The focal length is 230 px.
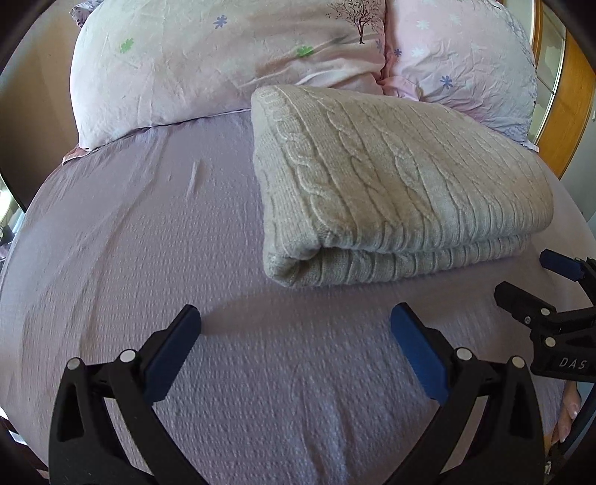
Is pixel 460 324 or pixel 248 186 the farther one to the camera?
pixel 248 186

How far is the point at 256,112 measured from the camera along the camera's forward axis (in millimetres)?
136

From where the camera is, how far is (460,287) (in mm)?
116

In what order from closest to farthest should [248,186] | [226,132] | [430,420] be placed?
[430,420], [248,186], [226,132]

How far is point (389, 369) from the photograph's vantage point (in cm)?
9.4

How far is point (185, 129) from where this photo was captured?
238 mm

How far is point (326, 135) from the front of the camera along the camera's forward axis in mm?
104

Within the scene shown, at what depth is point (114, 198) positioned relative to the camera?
16.4 centimetres

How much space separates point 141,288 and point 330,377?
0.119 m

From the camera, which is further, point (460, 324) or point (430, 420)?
point (460, 324)

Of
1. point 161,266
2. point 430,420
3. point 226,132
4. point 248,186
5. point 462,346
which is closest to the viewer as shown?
point 430,420

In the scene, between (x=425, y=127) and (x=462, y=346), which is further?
(x=425, y=127)

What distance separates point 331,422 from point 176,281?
11.1 cm

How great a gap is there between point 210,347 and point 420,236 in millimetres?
112

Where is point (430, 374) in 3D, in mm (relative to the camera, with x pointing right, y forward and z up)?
(49, 64, -48)

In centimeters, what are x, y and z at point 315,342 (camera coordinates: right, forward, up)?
(0.9, 10.2, -4.7)

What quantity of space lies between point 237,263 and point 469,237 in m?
0.129

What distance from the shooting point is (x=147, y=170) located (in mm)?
186

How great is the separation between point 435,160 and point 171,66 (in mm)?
291

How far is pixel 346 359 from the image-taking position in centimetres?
9.7

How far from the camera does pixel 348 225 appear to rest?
81 mm

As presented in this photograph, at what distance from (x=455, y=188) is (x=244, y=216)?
128 mm

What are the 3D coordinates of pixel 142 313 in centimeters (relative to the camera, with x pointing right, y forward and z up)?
(-8.9, 10.6, -4.0)
